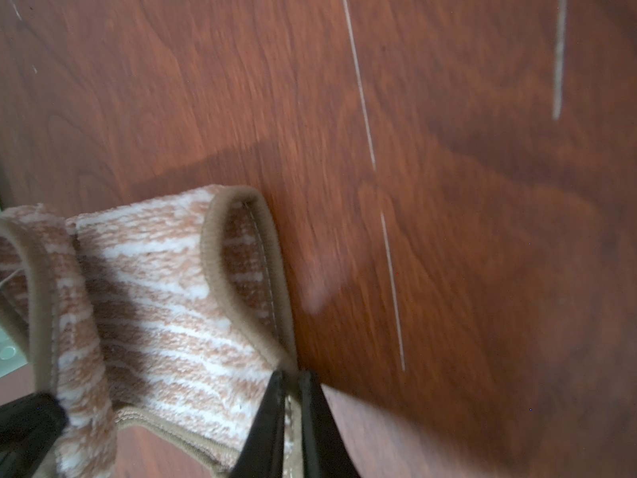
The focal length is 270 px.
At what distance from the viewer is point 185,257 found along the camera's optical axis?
9.5cm

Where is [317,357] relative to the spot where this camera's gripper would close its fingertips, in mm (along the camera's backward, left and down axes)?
(-7, -7, -7)

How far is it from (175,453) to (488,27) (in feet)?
0.783

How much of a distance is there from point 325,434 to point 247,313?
0.041m

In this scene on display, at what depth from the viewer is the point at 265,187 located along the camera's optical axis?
0.097 meters

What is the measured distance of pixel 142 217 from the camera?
10.2cm

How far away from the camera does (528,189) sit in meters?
0.066

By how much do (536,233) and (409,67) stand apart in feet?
0.161

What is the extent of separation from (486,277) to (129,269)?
0.129 meters

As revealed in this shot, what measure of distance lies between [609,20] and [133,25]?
0.153m

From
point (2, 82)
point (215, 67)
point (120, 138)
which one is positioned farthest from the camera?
point (2, 82)

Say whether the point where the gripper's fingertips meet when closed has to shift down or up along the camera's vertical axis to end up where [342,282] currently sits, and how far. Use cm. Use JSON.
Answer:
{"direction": "up", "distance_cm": 3.6}

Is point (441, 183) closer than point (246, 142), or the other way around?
point (441, 183)

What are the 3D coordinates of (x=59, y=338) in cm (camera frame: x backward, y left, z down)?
(-9.9, 10.3, 3.7)

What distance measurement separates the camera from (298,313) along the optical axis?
0.102 meters

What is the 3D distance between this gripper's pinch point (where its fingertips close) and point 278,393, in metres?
0.015

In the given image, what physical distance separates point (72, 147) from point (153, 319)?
4.70 inches

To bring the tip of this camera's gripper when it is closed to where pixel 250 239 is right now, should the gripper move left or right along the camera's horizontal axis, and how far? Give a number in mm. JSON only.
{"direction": "left", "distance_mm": 18}

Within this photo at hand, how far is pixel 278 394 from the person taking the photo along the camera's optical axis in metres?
0.082

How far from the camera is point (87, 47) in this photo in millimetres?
124

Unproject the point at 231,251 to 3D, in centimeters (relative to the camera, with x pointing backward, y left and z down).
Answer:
(-9.6, 3.2, 0.4)

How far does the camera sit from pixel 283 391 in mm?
85

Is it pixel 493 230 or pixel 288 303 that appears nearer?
pixel 493 230

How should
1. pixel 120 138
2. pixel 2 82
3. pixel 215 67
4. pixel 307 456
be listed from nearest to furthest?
pixel 307 456, pixel 215 67, pixel 120 138, pixel 2 82

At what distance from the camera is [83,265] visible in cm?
12.0

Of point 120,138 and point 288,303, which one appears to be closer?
point 288,303

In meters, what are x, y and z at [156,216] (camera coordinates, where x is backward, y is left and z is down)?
(-0.099, 0.063, -0.008)
